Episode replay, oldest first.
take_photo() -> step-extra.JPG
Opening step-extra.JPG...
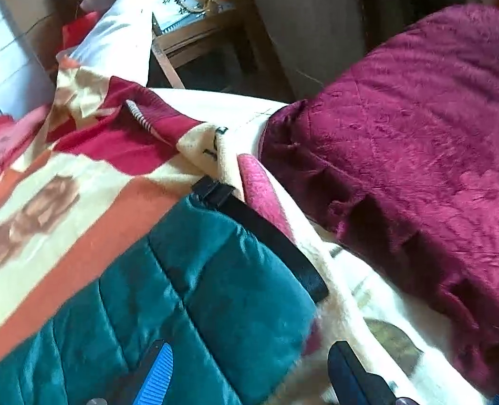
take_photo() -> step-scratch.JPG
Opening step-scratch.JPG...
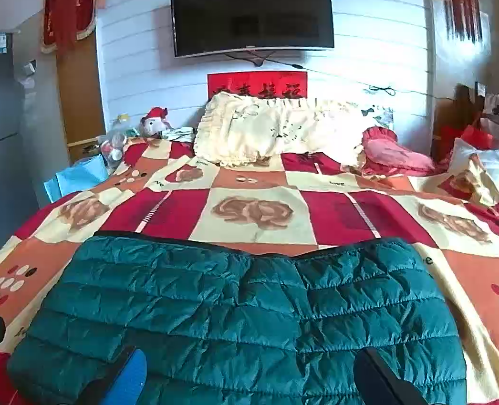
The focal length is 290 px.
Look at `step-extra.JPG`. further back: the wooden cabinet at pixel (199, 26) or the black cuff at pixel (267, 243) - The wooden cabinet
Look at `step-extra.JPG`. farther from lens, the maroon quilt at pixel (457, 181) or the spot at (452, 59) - The spot at (452, 59)
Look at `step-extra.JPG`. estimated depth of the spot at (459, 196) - 6.3 inches
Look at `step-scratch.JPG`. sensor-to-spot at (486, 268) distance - 17.5 inches
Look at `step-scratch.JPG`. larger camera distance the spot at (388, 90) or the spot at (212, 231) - The spot at (388, 90)
